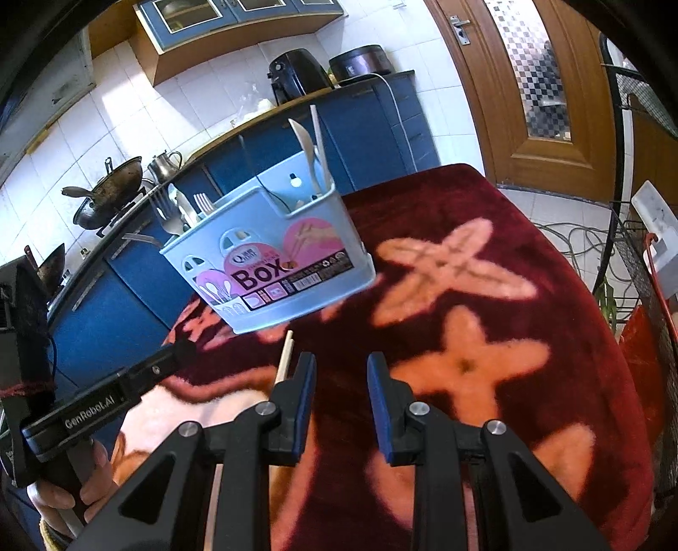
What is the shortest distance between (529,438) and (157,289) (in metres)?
0.80

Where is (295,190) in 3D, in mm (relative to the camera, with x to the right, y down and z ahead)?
(-46, -107, 253)

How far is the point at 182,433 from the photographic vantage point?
0.06 m

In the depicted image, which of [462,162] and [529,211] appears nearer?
[529,211]

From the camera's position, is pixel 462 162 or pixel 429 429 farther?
pixel 462 162

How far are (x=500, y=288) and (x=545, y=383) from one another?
9.0 cm

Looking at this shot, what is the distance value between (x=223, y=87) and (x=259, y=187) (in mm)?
1296

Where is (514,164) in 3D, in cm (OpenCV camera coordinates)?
(96.3, -71.7, 106.4)

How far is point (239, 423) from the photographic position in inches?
2.76

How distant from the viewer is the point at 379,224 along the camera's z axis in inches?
13.51

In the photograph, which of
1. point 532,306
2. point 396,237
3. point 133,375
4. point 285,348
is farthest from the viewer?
point 396,237

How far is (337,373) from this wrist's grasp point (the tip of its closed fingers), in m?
0.07

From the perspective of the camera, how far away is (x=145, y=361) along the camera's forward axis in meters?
0.13

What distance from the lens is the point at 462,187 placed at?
1.076 feet

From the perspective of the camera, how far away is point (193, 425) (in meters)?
0.07

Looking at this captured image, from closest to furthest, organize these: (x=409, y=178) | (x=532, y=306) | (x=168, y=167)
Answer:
(x=532, y=306)
(x=409, y=178)
(x=168, y=167)

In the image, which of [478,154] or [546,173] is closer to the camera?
[546,173]

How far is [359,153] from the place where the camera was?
963 millimetres

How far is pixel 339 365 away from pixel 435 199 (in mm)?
270

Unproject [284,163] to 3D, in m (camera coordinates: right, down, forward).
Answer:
(-0.056, -0.130, 0.233)

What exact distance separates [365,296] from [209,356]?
0.661ft

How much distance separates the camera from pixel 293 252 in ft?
0.76

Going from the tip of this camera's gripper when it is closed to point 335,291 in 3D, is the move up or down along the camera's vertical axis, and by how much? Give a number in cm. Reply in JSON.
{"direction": "up", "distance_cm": 3.9}

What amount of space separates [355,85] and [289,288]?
3.480 feet

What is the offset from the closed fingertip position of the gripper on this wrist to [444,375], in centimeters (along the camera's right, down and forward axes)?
(6.7, 1.7, 2.5)

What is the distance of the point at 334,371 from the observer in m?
0.20

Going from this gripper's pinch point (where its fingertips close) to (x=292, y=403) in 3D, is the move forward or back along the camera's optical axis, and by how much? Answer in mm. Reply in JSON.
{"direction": "back", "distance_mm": 44}
